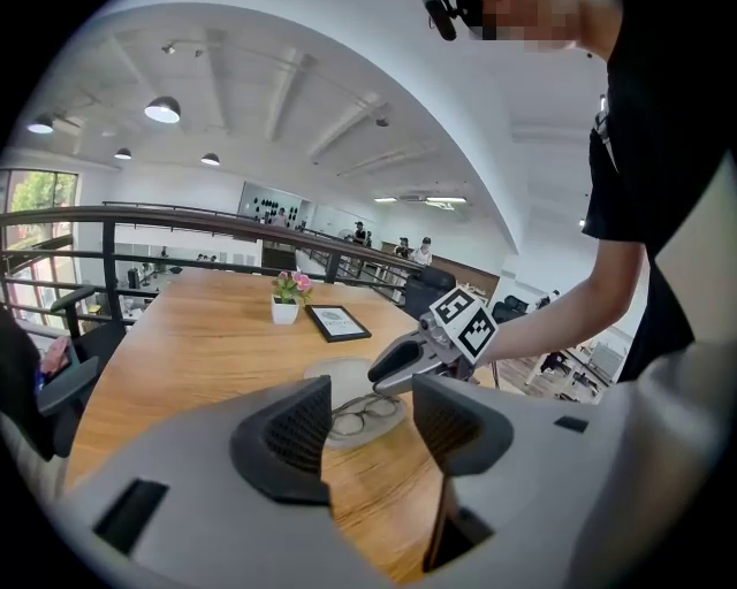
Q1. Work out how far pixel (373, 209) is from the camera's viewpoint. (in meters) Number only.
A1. 5.60

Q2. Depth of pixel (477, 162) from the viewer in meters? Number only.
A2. 1.39

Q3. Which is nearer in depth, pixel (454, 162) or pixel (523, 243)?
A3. pixel (454, 162)

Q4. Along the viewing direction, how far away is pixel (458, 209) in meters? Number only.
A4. 4.50

